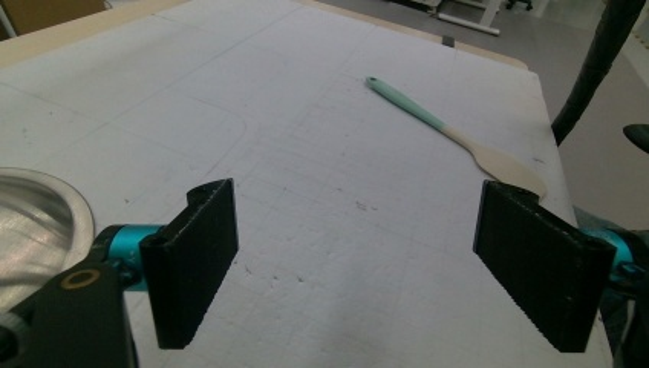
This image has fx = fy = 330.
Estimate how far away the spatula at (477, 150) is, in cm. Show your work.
Physical size: about 20.9 cm
Edge pixels: (367, 77), (544, 195)
Size in pixels = sqrt((544 - 367)^2 + (195 - 77)^2) = 213 px
Distance = focal length * physical size / size in pixels = 330 * 20.9 / 213 = 32.4 cm
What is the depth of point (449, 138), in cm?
32.2
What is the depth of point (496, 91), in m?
0.413
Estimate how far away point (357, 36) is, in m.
0.477
